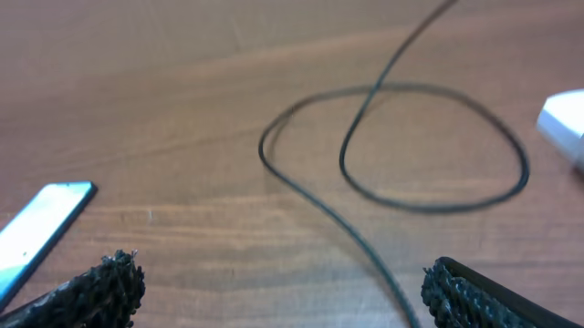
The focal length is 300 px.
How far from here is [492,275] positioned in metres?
0.19

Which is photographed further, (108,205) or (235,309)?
(108,205)

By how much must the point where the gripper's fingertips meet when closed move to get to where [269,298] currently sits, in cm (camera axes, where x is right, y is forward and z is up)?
(-1.4, 11.3, -6.1)

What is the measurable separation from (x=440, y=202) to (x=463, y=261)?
0.05m

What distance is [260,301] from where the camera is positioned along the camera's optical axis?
8.15 inches

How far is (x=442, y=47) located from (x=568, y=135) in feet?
0.77

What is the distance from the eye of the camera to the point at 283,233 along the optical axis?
24.4 centimetres

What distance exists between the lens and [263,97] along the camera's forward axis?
0.42 metres

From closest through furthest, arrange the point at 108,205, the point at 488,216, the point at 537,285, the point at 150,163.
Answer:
the point at 537,285
the point at 488,216
the point at 108,205
the point at 150,163

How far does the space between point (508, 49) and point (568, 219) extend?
0.903ft

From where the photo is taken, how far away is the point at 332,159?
0.30 meters

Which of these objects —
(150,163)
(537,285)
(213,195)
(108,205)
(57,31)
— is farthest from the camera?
(57,31)

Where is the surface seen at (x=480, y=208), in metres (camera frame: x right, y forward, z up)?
(0.146, 0.224, -0.035)

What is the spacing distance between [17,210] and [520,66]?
0.61 meters

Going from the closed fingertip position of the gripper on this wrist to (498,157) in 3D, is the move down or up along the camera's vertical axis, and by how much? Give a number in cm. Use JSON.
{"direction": "up", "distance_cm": 4.0}

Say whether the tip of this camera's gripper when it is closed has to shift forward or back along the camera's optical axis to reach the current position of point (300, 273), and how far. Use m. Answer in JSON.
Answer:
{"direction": "forward", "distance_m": 0.121}

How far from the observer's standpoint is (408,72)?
391 millimetres

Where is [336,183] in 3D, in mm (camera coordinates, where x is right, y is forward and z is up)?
(43, 273, -19)

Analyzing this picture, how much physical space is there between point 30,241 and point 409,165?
37.1 cm

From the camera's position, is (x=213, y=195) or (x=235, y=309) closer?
(x=235, y=309)

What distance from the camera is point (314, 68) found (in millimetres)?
454

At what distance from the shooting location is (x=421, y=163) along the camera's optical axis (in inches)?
10.63

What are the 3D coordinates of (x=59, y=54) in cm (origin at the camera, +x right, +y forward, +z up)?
(-48.2, 61.6, 22.8)

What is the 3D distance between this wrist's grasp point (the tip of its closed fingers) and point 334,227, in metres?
0.15

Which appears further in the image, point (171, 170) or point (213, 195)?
point (171, 170)

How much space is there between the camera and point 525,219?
0.692 feet

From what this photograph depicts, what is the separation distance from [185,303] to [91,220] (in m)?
0.16
